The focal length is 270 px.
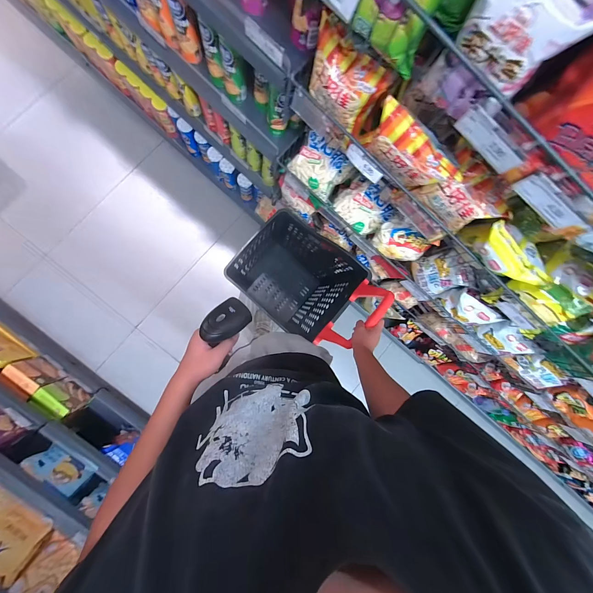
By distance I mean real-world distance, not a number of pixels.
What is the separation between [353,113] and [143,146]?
1.353 metres

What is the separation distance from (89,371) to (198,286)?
652mm

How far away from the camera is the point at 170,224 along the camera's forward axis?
1531mm

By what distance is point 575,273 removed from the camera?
1.845ft

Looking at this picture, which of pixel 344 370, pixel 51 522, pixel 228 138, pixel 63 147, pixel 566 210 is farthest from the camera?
pixel 63 147

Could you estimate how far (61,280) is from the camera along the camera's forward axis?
137.5cm

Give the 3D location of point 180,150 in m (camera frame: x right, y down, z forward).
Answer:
(-0.624, -0.787, 1.435)

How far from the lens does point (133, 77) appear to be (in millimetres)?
1171

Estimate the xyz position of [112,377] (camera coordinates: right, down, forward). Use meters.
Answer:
(-0.925, 0.409, 1.338)

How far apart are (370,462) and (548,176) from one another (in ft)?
1.427

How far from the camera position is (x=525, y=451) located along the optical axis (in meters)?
1.575

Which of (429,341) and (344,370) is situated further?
(429,341)

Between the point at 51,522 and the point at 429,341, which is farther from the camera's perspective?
the point at 429,341

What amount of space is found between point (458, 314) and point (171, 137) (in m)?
1.560

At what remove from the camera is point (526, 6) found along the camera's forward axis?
268 mm

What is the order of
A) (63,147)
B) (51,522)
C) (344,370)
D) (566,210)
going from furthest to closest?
(63,147)
(344,370)
(51,522)
(566,210)

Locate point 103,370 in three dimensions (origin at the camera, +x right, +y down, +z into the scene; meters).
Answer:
(-0.966, 0.372, 1.338)

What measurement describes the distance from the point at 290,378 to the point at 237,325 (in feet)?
0.445

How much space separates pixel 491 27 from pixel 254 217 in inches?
48.15

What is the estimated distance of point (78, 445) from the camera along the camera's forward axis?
1030mm

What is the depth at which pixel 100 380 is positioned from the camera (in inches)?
51.36

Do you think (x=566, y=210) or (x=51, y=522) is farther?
(x=51, y=522)

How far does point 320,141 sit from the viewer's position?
794mm
